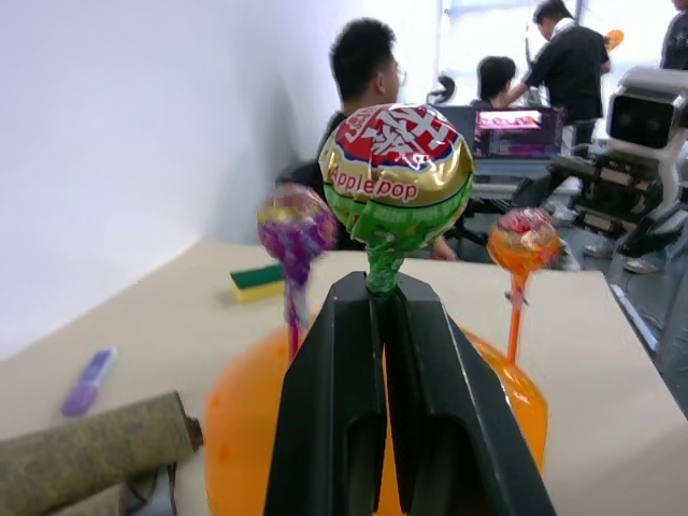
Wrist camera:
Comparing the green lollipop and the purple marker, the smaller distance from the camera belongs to the green lollipop.
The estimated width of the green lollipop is 3.1 cm.
